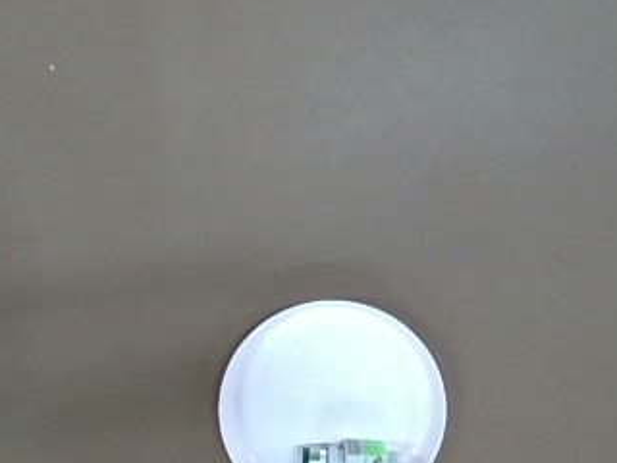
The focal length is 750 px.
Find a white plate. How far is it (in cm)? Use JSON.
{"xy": [270, 398], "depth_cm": 61.5}
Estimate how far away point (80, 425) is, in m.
0.630
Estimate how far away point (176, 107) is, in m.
0.597
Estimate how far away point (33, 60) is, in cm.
59.6
